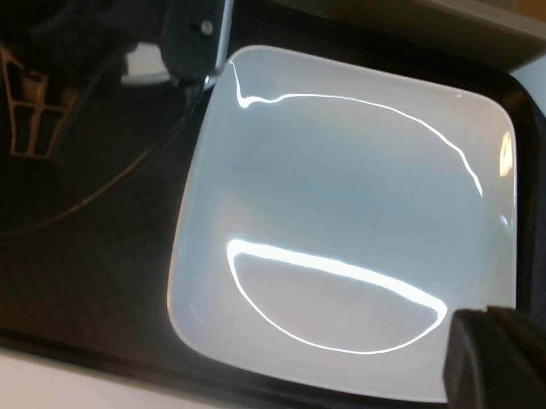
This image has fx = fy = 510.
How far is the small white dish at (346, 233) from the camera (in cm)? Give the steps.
True size: about 24.1 cm
Edges: (185, 192), (515, 266)
Size in the image = sqrt((515 - 185)^2 + (266 - 192)^2) = 338 px
Depth = focal length * true size / size in the image = 510 * 24.1 / 338 = 36.4 cm
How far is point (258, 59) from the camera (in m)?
0.389
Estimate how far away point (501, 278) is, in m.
0.370
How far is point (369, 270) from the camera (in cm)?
36.7
